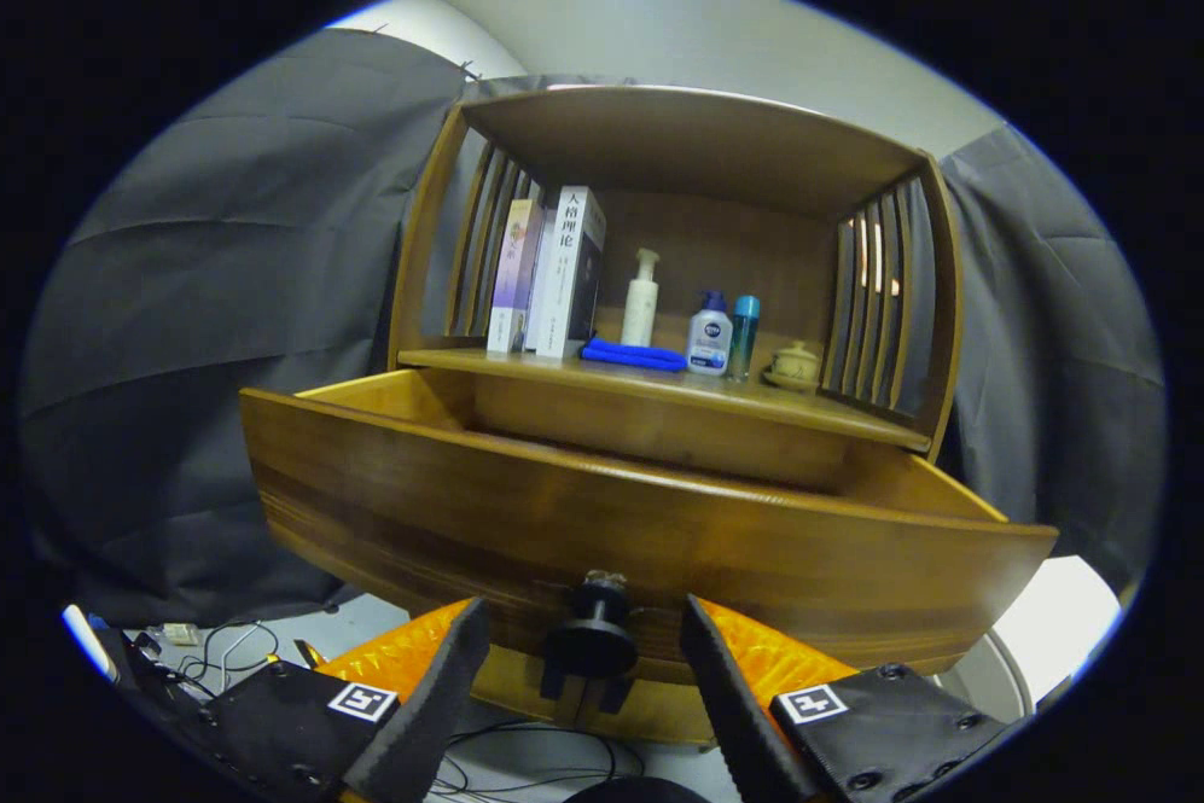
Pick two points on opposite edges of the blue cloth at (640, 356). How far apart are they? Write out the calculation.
True span ≈ 14.0 cm
Edges: (583, 347), (686, 364)
Span in the image = √((686 − 583)² + (364 − 347)²) = 104 px
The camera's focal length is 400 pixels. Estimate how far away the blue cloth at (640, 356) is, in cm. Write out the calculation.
Depth = focal length × true span ÷ span in the image = 400 × 14.0 ÷ 104 = 53.8 cm
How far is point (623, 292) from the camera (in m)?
0.63
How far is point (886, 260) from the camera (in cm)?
35.7
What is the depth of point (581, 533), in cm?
14.9
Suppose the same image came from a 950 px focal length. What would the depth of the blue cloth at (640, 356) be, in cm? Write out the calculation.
Depth = focal length × true span ÷ span in the image = 950 × 14.0 ÷ 104 = 127.9 cm
